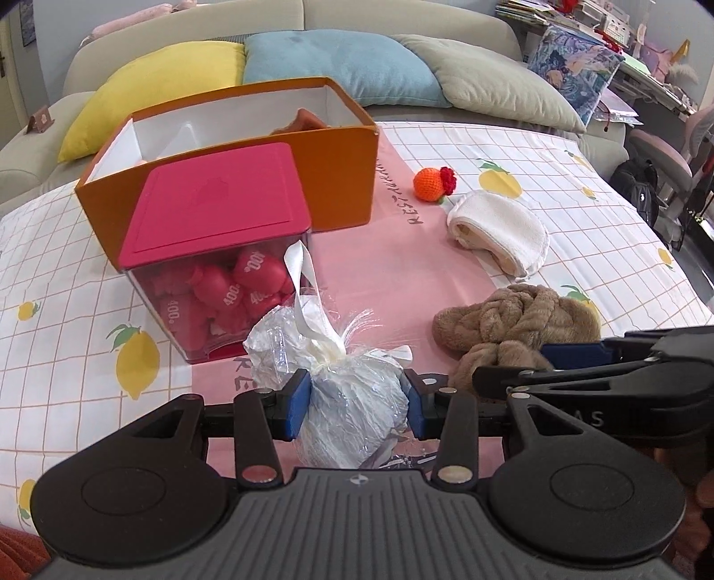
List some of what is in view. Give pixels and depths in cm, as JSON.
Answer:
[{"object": "orange box", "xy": [338, 178], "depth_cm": 29.8}, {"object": "red lid", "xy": [214, 209], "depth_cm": 18.5}, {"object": "bed", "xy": [580, 188], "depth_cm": 48.4}]

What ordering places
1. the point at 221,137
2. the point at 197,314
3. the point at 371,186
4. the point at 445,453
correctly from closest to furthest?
1. the point at 445,453
2. the point at 197,314
3. the point at 371,186
4. the point at 221,137

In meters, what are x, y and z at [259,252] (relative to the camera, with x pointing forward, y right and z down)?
(0.194, -0.060, -0.027)

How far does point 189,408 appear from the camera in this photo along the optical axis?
84 mm

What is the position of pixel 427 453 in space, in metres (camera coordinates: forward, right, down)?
(0.212, 0.048, 0.108)

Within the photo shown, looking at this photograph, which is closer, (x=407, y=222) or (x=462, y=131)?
(x=407, y=222)

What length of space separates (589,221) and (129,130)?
687 mm

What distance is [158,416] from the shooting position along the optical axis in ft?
0.254

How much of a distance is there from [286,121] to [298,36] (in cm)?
40.4

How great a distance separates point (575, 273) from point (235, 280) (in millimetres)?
370

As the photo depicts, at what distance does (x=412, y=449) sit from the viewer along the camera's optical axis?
0.213 m

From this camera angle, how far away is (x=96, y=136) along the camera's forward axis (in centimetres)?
44.3

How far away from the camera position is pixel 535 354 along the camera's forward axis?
196 mm

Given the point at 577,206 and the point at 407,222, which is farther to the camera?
the point at 577,206

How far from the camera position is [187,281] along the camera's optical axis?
0.185 meters

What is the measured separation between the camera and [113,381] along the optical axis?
0.224 m

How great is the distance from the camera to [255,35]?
25.20 inches

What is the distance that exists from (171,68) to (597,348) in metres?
0.797
